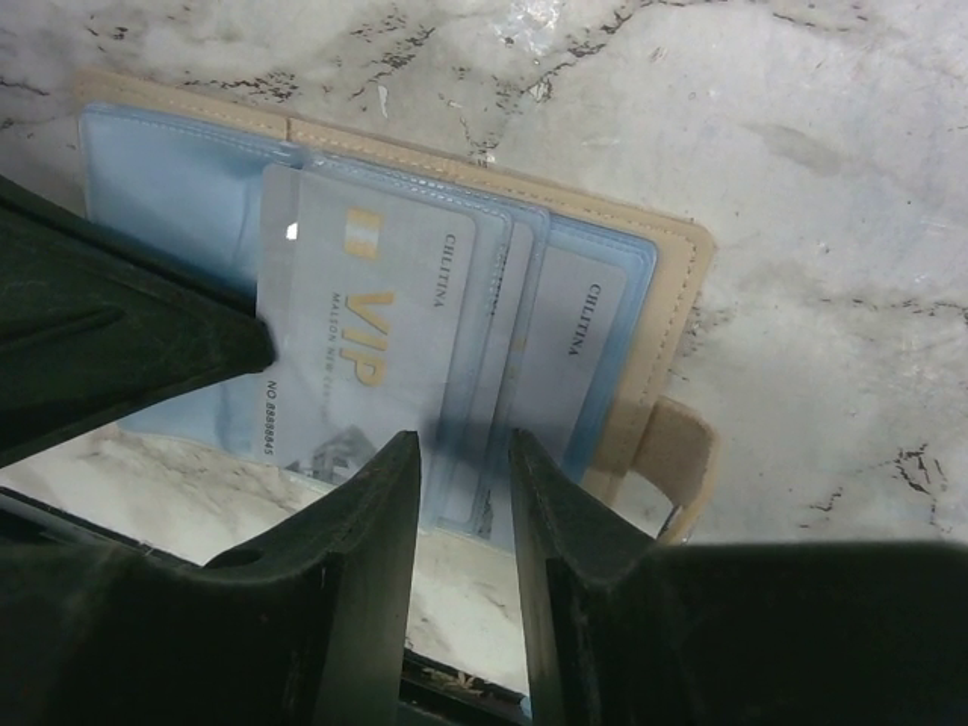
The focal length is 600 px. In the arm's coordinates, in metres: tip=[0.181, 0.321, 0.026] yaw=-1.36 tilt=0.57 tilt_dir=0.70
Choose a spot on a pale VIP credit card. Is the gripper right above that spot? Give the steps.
Pale VIP credit card: at (365, 321)
Going straight down, the gripper lands at: (470, 434)
Error right in the picture ≈ -0.026 m
Error up in the picture ≈ 0.029 m
Picture right, in the arm's axes = (cos(yaw), sin(yaw)) = (cos(-1.36), sin(-1.36)) = (0.209, -0.978)
Picture up, in the arm's axes = (-sin(yaw), cos(yaw)) = (0.978, 0.209)
Move = error right × picture right + error up × picture up = -0.026 × (0.209, -0.978) + 0.029 × (0.978, 0.209) = (0.023, 0.031) m
Target = tip + move = (0.181, 0.321) + (0.023, 0.031) = (0.204, 0.352) m
Distance to move = √(0.023² + 0.031²) = 0.039 m
Lined up (within 0.02 m)? 0.039 ≥ 0.02, so no
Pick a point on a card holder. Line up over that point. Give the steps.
Card holder: at (684, 245)
Going straight down, the gripper lands at: (470, 434)
Error right in the picture ≈ 0.048 m
Error up in the picture ≈ 0.050 m
Picture right, in the arm's axes = (cos(yaw), sin(yaw)) = (cos(-1.36), sin(-1.36)) = (0.209, -0.978)
Picture up, in the arm's axes = (-sin(yaw), cos(yaw)) = (0.978, 0.209)
Move = error right × picture right + error up × picture up = 0.048 × (0.209, -0.978) + 0.050 × (0.978, 0.209) = (0.059, -0.036) m
Target = tip + move = (0.181, 0.321) + (0.059, -0.036) = (0.240, 0.285) m
Distance to move = √(0.059² + (-0.036)²) = 0.069 m
Lined up already (within 0.02 m)? 0.069 ≥ 0.02, so no
